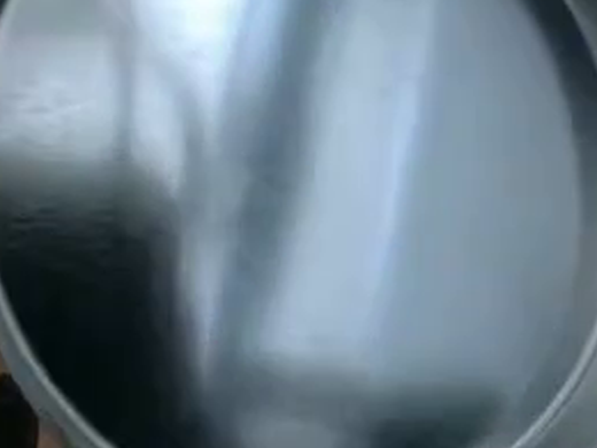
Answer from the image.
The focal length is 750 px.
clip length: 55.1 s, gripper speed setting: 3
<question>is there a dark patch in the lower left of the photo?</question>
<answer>yes, there is</answer>
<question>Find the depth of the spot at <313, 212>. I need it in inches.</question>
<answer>It's 3.2 inches away.</answer>
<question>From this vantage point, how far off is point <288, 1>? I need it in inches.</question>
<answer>Around 3.2 inches.</answer>
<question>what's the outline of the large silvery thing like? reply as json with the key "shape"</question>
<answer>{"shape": "round"}</answer>
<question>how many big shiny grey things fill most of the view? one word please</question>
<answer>one</answer>
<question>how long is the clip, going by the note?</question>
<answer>55.1 s</answer>
